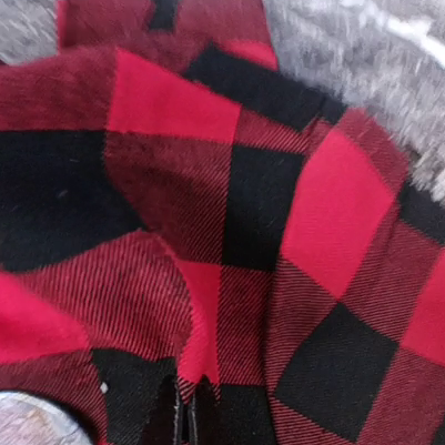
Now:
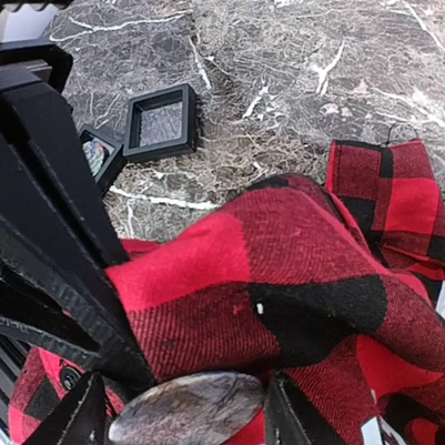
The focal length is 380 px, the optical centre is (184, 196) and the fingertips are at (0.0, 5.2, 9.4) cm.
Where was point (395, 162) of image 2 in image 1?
[182, 13]
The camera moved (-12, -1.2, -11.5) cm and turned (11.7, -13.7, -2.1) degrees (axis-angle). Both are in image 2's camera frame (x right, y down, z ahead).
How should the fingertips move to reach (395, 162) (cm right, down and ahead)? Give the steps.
In image 1: (182, 13)
Lens distortion: too large to triangulate
Estimated depth ≈ 24.4 cm
Right of the camera ≈ 15.2 cm
Down from the camera ≈ -2.5 cm
From the fingertips = (right, down, depth) - fingertips = (15.2, -2.5, 24.4) - (0.0, 5.2, 9.4) = (15.2, -7.7, 15.0) cm
Between the fingers? no
